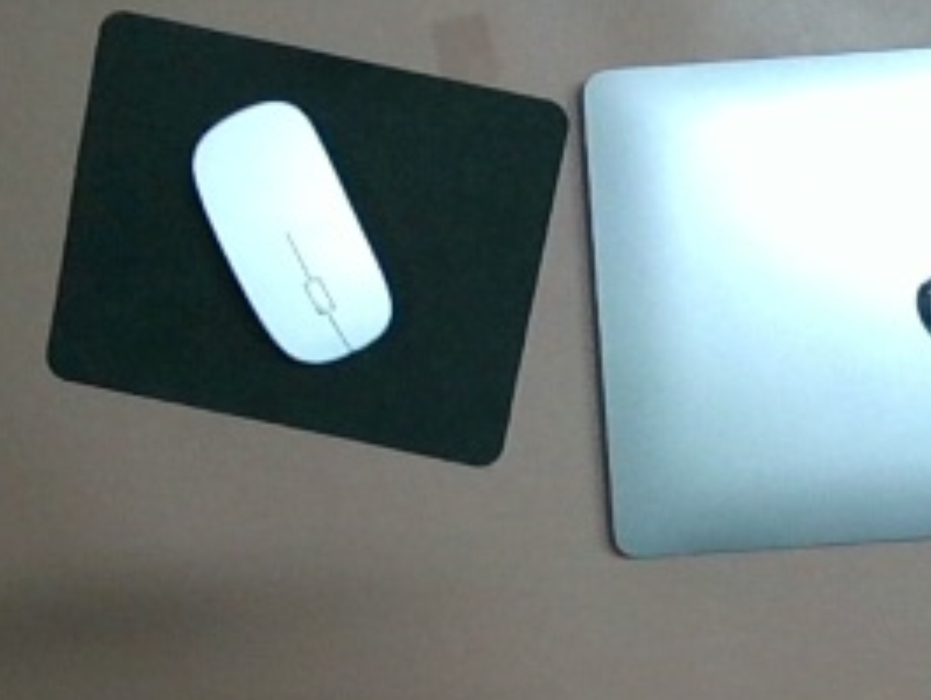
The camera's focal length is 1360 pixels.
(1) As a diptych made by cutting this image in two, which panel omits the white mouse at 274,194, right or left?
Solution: right
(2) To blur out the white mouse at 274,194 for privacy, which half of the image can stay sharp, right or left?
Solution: right
